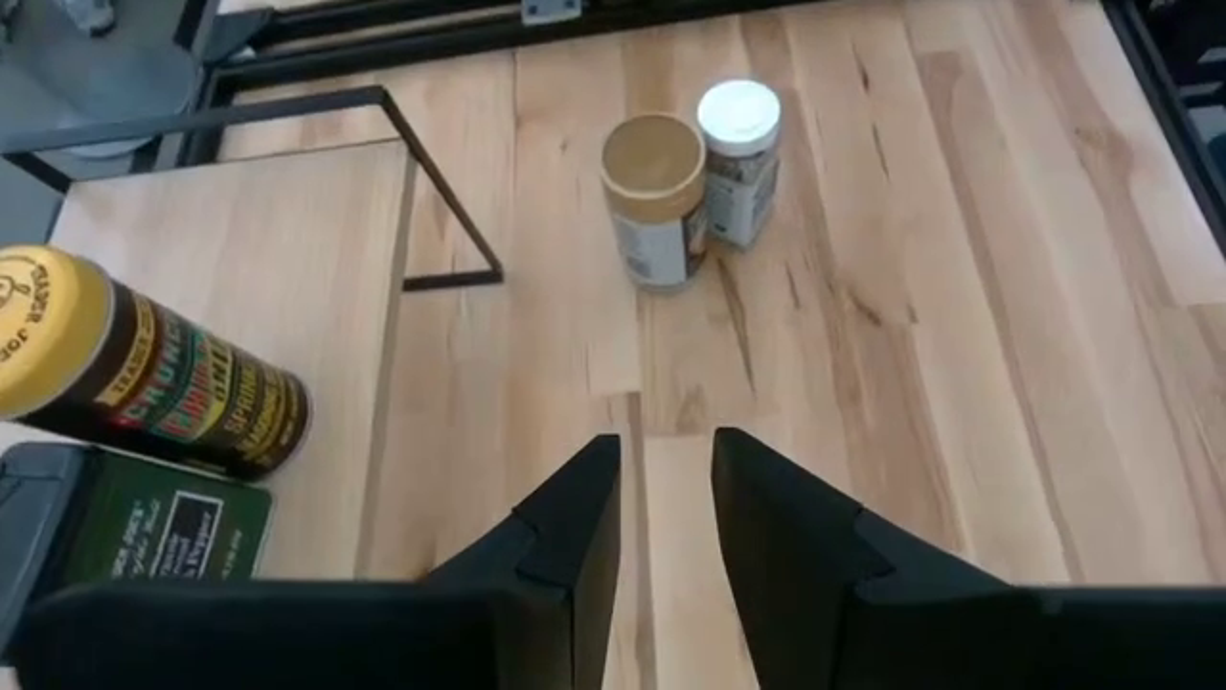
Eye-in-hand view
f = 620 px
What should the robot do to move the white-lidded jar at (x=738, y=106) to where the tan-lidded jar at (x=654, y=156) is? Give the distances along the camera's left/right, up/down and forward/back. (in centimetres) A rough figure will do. 5 cm to the left; 3 cm down; 1 cm back
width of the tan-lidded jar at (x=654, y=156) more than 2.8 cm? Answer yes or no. yes
